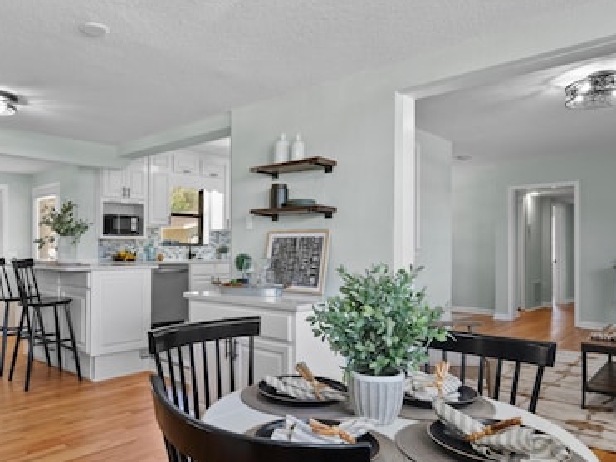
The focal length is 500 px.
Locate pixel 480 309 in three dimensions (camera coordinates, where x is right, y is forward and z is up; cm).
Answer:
(275, 867, -129)

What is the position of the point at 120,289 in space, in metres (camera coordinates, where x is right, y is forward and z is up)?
(-1.74, 4.39, -0.55)

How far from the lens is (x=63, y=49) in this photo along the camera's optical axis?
8.90 ft

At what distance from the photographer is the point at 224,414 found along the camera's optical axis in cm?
139

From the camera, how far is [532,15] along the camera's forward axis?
2.68 m

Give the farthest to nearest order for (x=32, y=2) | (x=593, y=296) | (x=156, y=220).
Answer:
(x=593, y=296) → (x=156, y=220) → (x=32, y=2)

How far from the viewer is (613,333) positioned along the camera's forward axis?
166 inches

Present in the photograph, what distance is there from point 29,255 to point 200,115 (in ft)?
13.3

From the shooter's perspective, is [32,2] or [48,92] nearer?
[32,2]

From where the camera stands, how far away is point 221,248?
6.85m

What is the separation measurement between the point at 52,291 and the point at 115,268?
90cm

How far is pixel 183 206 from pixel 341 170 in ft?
12.2

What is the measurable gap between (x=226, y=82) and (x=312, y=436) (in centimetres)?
284

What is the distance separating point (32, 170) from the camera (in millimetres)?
6388

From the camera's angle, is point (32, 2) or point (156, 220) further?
point (156, 220)

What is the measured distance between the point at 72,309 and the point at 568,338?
5.93 m

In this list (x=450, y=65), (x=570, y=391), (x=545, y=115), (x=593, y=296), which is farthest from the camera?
(x=593, y=296)

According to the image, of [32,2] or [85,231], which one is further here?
[85,231]

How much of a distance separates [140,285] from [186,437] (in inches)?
157

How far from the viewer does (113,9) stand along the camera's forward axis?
230 cm

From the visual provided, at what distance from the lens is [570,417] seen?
12.0 feet

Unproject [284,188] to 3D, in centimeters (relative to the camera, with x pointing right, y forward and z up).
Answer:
(-19, 372, 32)

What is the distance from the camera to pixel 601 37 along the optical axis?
8.37 feet
